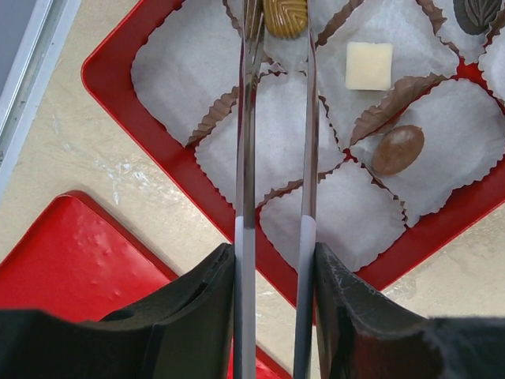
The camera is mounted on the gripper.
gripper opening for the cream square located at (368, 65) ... 2.7 centimeters
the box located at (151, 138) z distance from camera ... 19.4 centimeters
